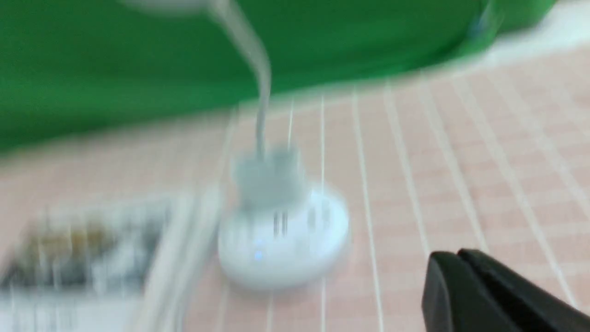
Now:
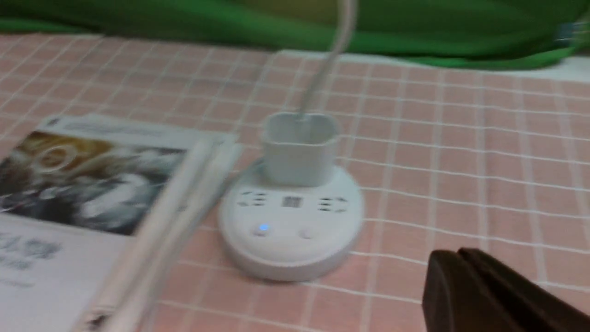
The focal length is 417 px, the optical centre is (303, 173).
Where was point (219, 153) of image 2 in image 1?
[206, 203]
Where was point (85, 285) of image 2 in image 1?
out of view
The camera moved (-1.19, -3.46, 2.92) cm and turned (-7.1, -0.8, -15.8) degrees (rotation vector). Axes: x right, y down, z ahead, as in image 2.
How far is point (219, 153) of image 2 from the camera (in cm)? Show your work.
In image 1: (206, 203)
Lens distortion: small
Corrected for the turn = (206, 203) rotated by (7.1, 0.8, 15.8) degrees = (214, 125)
Disparity in y = 125 - 153 = -28 px
Pixels from centre = 125 - 173 = -48 px
Depth = (focal length × move down - pixels from centre × move ahead) / disparity = (417 × (-3.46) - (-48) × 2.92) / (-28) = (-1442.82 - (-140.16)) / (-28) = -1302.66 / (-28) = 46.5 cm
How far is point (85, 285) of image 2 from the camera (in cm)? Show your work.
In image 1: out of view, so can't triangulate
Estimated depth ≈ 33.2 cm
